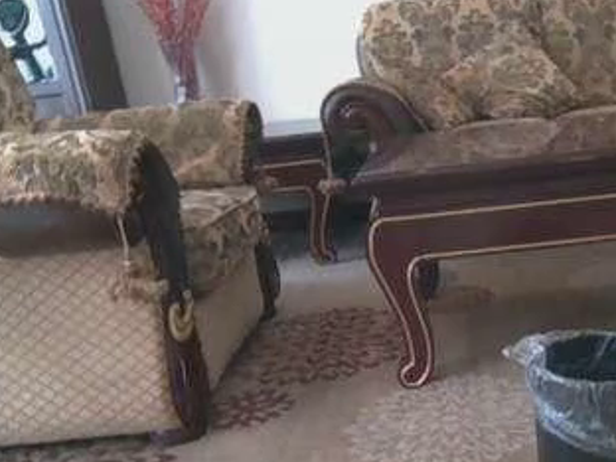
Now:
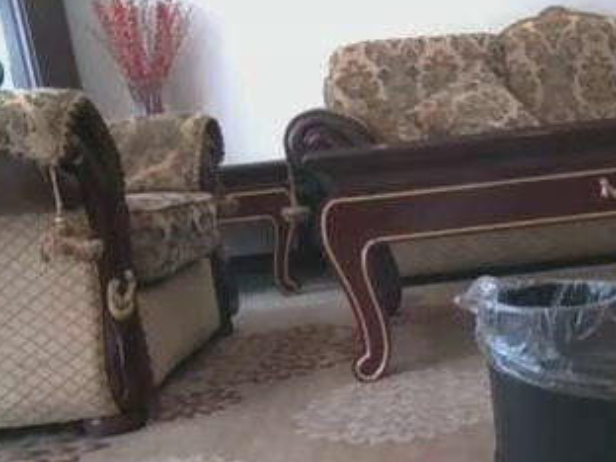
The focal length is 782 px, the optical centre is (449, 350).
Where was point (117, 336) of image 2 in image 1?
[179, 357]
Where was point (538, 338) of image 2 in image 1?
[584, 409]
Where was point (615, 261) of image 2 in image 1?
out of view
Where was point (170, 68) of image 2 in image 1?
[202, 24]
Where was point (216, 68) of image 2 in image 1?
[247, 22]
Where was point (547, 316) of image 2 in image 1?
[594, 391]
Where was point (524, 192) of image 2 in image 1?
[566, 212]
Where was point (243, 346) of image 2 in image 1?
[287, 333]
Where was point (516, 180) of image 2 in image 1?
[559, 201]
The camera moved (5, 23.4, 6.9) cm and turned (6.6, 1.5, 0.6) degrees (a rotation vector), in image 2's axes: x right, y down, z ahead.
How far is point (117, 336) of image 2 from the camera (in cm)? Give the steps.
Same point in image 1: (179, 357)
Lens distortion: small
With the camera's turn undone = (179, 357) rotated by (-6.6, -1.5, -0.6) degrees = (154, 451)
Shift in y = 451 - 336 = 115 px
Pixels from centre = 451 - 350 = 101 px
Depth = (focal length * move down - pixels from centre * move ahead) / shift = (782 * 23.4 - 101 * 6.9) / 115 = (18298.8 - 696.9) / 115 = 17601.9 / 115 = 153.1 cm
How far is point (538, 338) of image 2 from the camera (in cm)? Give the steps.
Same point in image 1: (584, 409)
Lens distortion: small
With the camera's turn undone = (584, 409) rotated by (-6.6, -1.5, -0.6) degrees = (566, 499)
Shift in y = 499 - 338 = 161 px
Pixels from centre = 499 - 350 = 149 px
Depth = (focal length * move down - pixels from centre * move ahead) / shift = (782 * 23.4 - 149 * 6.9) / 161 = (18298.8 - 1028.1) / 161 = 17270.7 / 161 = 107.3 cm
